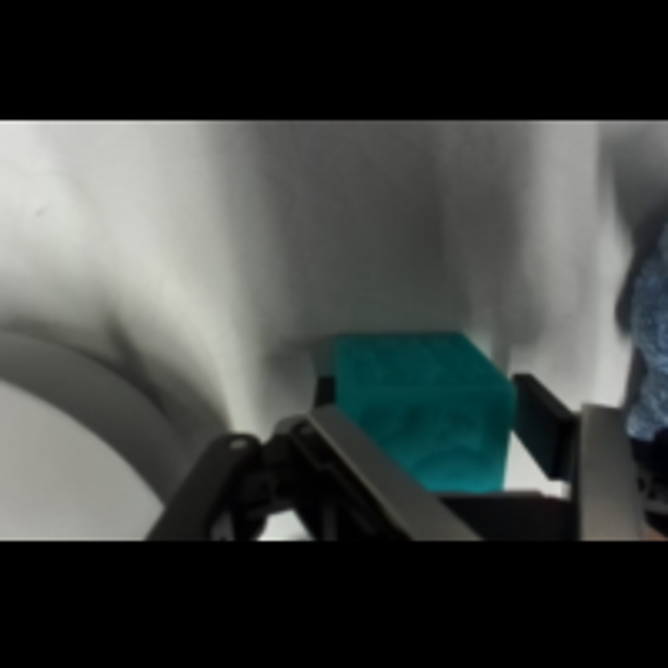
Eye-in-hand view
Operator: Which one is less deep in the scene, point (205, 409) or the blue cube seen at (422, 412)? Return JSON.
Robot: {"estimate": "blue cube seen at (422, 412)"}
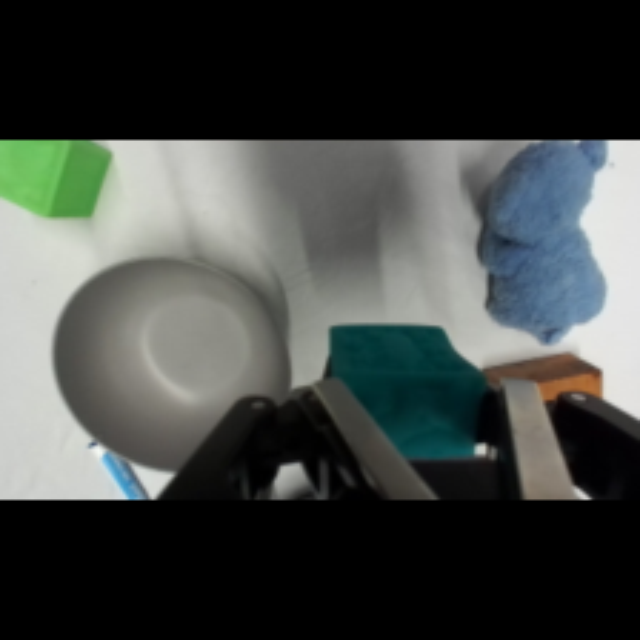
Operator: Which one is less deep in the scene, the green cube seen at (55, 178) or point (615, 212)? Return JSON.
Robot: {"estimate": "green cube seen at (55, 178)"}
